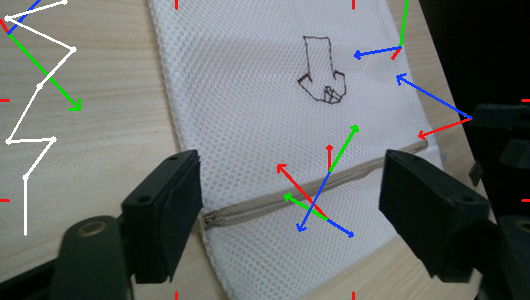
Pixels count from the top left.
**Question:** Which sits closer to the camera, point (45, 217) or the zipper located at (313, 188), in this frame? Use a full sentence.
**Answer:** Between point (45, 217) and the zipper located at (313, 188), the one more in the foreground is point (45, 217).

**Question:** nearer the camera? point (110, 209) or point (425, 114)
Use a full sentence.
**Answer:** Weighing point (110, 209) against point (425, 114) for camera distance, the nearer is point (110, 209).

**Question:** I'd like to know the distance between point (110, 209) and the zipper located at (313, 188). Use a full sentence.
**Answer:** Point (110, 209) and the zipper located at (313, 188) sit about 0.137 m from each other.

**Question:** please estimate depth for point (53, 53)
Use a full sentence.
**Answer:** Point (53, 53) has a depth from the camera of 0.139 m.

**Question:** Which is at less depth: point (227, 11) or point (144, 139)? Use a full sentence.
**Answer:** Looking at point (227, 11) and point (144, 139), what sits nearer the lens is point (144, 139).

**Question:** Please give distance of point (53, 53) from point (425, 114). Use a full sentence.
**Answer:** From point (53, 53) to point (425, 114) it is 0.368 m.

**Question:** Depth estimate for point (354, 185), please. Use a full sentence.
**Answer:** The camera depth at point (354, 185) is 0.234 m.

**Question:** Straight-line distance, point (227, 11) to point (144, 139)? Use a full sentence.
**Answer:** The real-world distance between point (227, 11) and point (144, 139) is approximately 0.112 m.

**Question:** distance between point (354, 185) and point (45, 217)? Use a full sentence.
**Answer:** The straight-line distance between point (354, 185) and point (45, 217) is 0.211 m.

